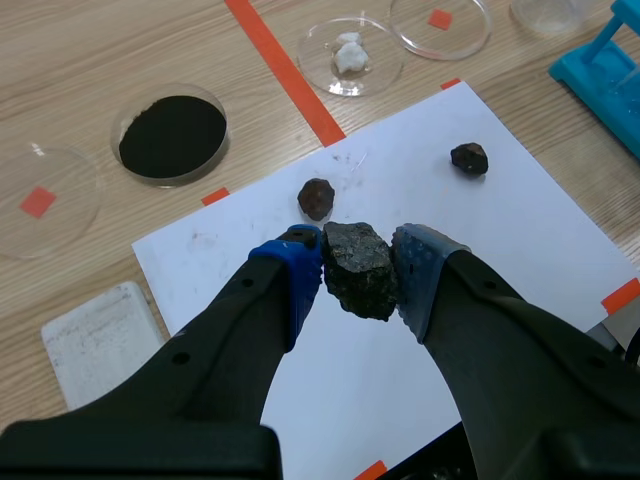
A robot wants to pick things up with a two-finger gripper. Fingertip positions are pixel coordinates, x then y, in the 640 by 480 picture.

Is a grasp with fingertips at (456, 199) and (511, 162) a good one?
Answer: No

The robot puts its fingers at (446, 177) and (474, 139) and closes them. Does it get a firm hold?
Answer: Yes

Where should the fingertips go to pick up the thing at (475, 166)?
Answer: [[438, 180], [491, 143]]

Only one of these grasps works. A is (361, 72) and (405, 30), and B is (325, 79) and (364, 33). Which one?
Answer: B

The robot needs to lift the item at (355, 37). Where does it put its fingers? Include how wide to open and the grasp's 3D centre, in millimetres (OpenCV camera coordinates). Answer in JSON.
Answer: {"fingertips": [[322, 55], [380, 60]], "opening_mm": 49, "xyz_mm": [23, -161, 332]}

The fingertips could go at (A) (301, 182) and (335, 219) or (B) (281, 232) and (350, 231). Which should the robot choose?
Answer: A

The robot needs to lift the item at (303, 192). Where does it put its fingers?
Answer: [[282, 202], [349, 202]]

